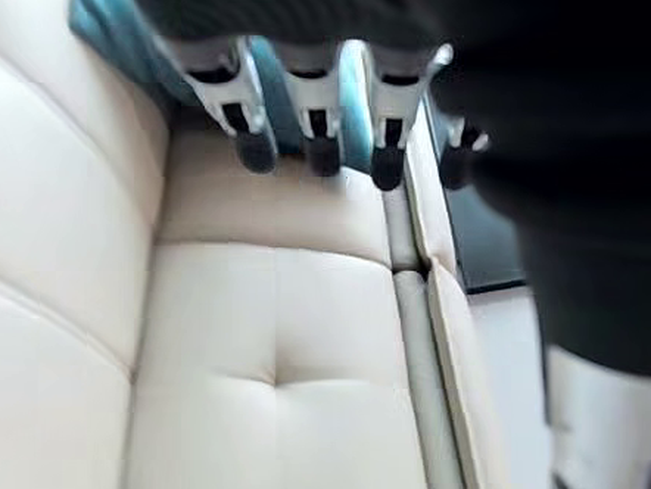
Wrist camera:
Question: the spot at pixel 364,28 further than 17 cm from cam
Answer: nope

Question: the spot at pixel 273,385 further than 120 cm from cam
Answer: nope

Question: the spot at pixel 237,33 further than 10 cm from cam
Answer: nope

Question: the spot at pixel 268,385 further than 37 cm from cam
Answer: yep

Question: the spot at pixel 121,346 further than 20 cm from cam
Answer: yep

Question: the spot at pixel 81,137 further than 31 cm from cam
Answer: yep

